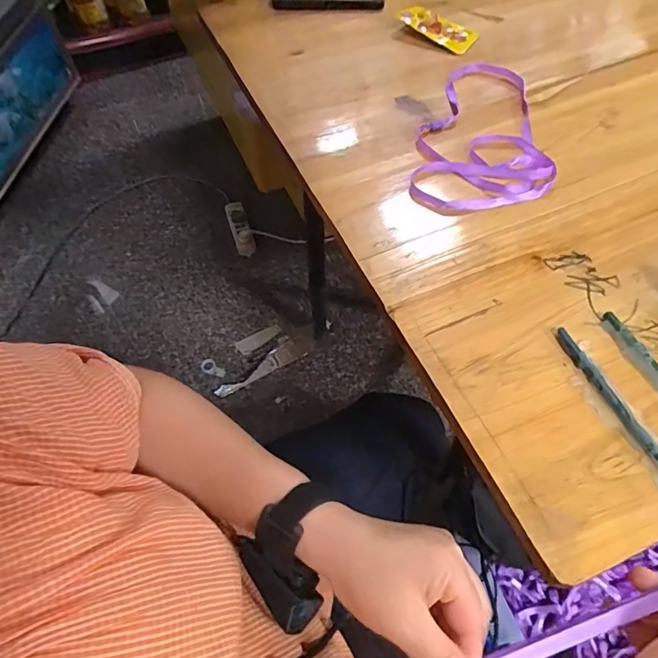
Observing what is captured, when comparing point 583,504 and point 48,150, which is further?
point 48,150

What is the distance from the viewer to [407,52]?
0.673 meters

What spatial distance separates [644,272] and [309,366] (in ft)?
2.903

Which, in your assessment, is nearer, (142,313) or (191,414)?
(191,414)

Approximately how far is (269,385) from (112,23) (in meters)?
1.935

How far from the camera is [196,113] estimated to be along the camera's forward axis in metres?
2.014

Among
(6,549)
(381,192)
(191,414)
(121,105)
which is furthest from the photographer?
(121,105)

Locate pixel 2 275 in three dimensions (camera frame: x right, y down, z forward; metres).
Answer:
(-1.015, -0.166, 1.529)

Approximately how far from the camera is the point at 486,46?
2.139 ft

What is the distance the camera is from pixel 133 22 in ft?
7.102

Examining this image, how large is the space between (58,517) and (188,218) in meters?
1.478

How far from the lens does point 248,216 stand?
1.495 meters

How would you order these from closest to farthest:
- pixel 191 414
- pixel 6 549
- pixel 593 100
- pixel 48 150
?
pixel 6 549
pixel 191 414
pixel 593 100
pixel 48 150

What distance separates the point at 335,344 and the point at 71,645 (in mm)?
1073

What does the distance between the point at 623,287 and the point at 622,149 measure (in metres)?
0.203

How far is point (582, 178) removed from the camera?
0.518 metres

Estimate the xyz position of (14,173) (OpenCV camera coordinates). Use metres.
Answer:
(-1.078, -0.532, 1.686)

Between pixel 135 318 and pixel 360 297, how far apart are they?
63.2 cm

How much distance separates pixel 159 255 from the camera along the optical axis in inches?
58.63

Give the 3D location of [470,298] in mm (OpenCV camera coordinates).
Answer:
(124, -27, 433)

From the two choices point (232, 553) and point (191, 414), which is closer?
point (232, 553)

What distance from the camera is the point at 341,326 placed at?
130.2cm

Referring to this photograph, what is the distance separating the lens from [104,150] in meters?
1.948
